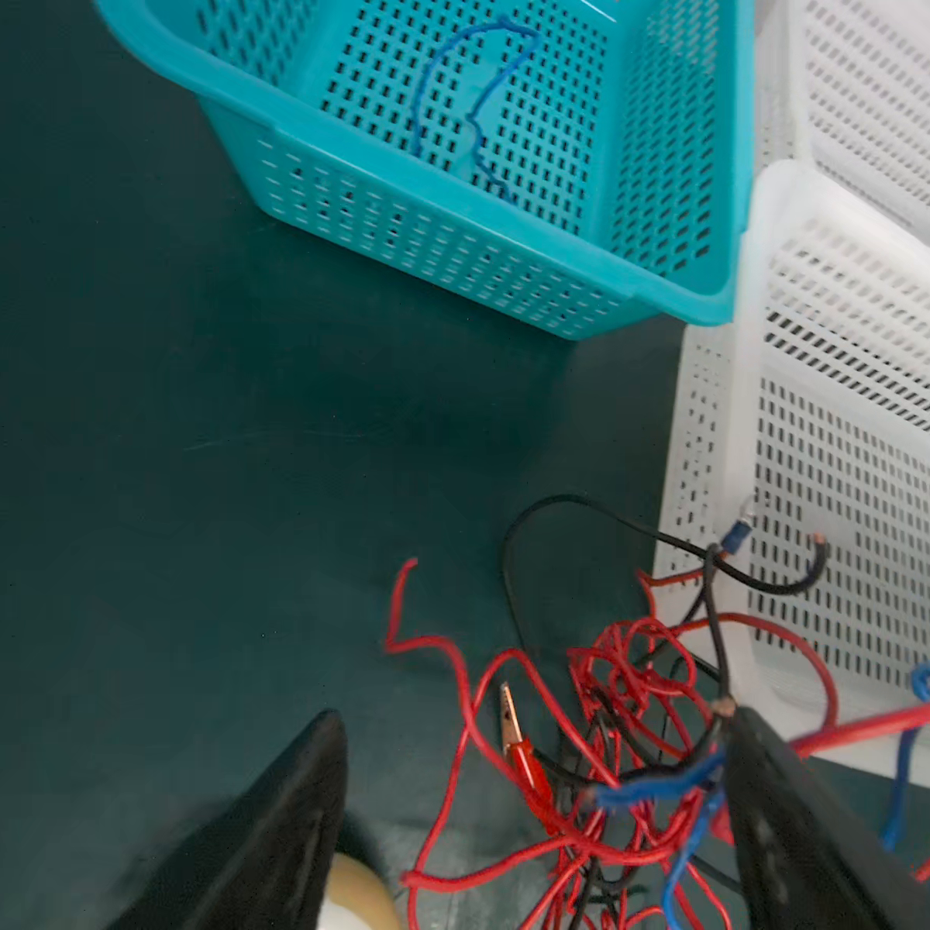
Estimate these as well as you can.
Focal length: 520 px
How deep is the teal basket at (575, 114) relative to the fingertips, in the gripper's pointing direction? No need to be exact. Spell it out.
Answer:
Thirty-eight centimetres
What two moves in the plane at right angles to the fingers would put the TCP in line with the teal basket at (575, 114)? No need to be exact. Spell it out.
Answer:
Four centimetres right and twelve centimetres up
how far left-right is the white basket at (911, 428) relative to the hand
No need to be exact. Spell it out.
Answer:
Thirty centimetres right
